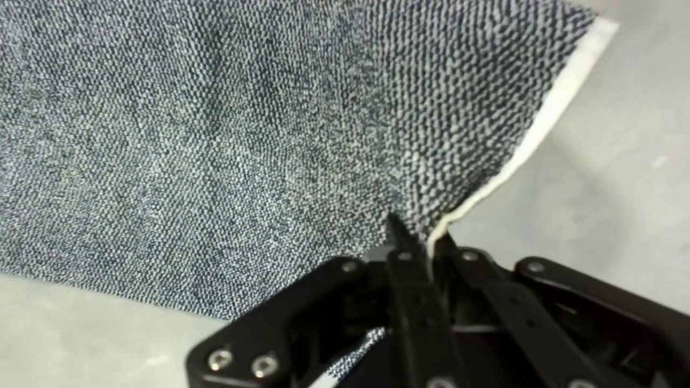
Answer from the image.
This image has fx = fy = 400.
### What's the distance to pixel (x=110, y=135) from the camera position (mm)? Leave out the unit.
254

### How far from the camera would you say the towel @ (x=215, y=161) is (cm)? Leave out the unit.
24.9

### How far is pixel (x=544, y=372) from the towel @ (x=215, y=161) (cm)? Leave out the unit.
21.9

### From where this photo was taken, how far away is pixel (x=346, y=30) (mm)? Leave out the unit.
210

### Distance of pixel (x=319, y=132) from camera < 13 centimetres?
no

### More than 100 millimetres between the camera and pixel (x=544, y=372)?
no

